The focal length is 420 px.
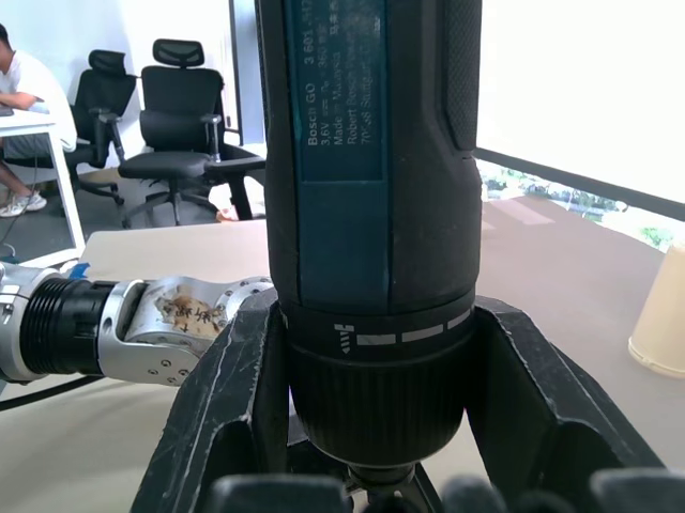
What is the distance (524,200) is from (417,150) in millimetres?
831

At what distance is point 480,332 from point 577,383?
0.82 inches

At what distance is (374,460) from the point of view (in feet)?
0.265

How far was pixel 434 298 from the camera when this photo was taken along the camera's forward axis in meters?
0.069

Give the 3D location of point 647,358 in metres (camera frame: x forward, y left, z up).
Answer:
(0.384, -0.283, -0.099)

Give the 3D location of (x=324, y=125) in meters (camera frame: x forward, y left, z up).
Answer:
(0.064, 0.003, 0.020)

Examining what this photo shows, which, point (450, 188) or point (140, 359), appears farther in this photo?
point (140, 359)

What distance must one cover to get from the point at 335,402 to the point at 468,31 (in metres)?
0.067

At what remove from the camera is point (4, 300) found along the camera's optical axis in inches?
9.03

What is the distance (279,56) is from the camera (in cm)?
6.4

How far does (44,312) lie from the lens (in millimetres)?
235

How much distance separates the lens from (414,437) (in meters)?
0.079

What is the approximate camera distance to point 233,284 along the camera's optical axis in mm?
257

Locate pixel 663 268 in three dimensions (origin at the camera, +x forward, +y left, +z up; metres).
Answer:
(0.374, -0.291, -0.015)

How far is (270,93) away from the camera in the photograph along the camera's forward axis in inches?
2.63

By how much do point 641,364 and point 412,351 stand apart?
16.37 inches

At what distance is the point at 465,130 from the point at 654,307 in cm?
41.6

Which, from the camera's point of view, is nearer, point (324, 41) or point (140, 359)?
point (324, 41)

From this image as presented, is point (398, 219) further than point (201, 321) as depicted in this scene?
No

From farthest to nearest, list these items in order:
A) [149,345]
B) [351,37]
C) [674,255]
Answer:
[674,255] → [149,345] → [351,37]

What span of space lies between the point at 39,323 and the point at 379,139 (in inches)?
9.93

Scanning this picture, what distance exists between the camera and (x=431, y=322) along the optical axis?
2.78 inches

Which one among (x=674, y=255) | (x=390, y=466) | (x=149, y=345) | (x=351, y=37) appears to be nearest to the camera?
(x=351, y=37)
